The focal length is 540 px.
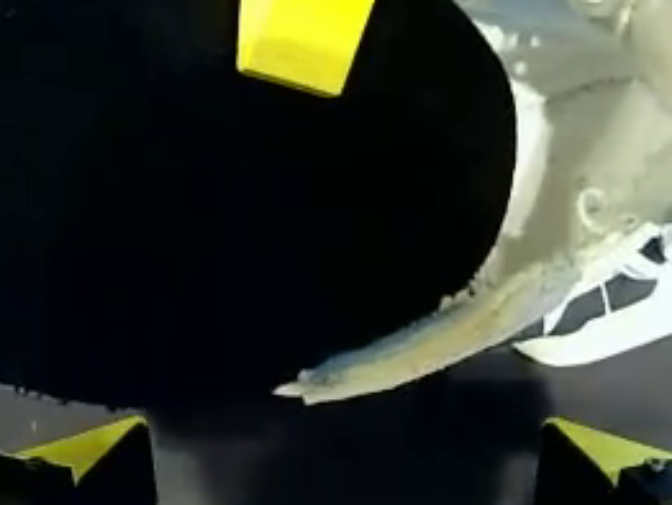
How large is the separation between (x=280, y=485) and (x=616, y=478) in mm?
122

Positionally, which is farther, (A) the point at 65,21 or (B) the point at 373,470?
(B) the point at 373,470

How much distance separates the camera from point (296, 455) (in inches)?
6.89

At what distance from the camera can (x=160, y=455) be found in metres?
0.17

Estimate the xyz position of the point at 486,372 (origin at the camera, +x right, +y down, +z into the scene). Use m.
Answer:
(0.051, 0.042, 0.177)

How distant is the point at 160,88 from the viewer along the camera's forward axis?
0.07 meters

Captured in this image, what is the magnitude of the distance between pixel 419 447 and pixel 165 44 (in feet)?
0.50

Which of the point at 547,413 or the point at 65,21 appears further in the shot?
the point at 547,413

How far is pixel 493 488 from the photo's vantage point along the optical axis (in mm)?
173

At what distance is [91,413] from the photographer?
0.18 m

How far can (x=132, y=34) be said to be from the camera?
65 mm

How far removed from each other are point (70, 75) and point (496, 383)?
16.1 centimetres

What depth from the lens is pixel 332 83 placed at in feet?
0.28

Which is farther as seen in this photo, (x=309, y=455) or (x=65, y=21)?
(x=309, y=455)

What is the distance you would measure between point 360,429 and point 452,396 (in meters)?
0.03

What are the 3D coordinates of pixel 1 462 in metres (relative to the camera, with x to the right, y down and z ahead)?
(-0.055, 0.036, 0.073)

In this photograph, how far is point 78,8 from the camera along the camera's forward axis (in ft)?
0.20

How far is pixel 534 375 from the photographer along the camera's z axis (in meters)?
0.18

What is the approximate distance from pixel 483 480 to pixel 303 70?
15.3 centimetres

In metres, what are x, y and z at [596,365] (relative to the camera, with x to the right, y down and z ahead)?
(0.093, 0.042, 0.176)
